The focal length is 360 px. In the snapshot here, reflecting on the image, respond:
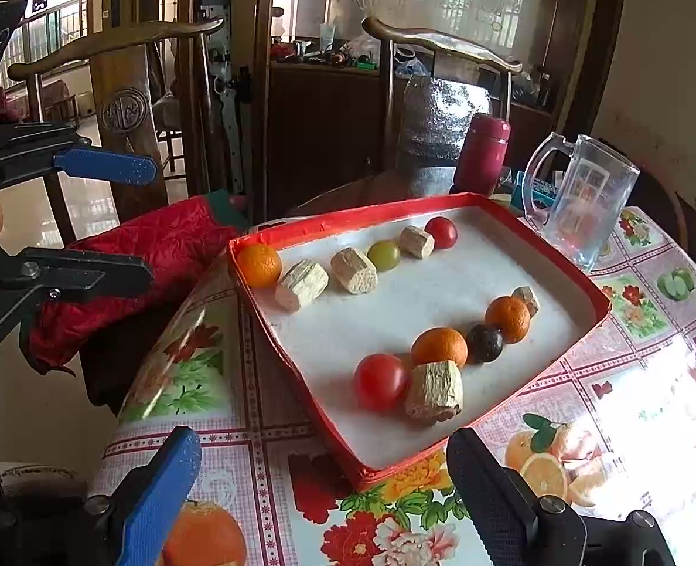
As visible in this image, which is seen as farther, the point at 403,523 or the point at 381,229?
the point at 381,229

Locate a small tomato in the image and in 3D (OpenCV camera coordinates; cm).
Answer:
(442, 233), at (8.9, -4.9, 33.4)

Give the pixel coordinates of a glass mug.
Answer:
[582, 199]

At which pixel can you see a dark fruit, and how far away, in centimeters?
[484, 343], 23.5 centimeters

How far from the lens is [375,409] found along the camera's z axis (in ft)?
0.670

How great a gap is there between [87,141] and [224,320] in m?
0.156

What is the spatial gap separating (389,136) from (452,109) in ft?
0.524

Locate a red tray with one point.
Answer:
[289,358]

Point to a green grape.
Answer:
(384,255)

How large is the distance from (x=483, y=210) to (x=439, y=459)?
0.304 meters

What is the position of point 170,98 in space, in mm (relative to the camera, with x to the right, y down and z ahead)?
(-883, -990, 1533)

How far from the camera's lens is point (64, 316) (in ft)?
1.518

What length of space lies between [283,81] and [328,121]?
0.210 meters

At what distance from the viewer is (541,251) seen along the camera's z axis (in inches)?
13.76

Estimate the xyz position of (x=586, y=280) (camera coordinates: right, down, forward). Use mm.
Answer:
(241, -11, 307)

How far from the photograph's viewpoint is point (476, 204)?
1.329 ft

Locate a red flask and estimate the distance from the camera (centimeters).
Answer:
(483, 155), 51.2 centimeters

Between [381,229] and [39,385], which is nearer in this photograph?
[381,229]

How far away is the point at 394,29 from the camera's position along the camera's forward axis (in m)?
0.614

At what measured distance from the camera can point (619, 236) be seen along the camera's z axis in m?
0.410

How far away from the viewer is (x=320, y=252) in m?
0.316

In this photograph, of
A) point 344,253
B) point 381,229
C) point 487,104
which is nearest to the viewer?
point 344,253

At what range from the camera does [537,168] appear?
1.155 ft
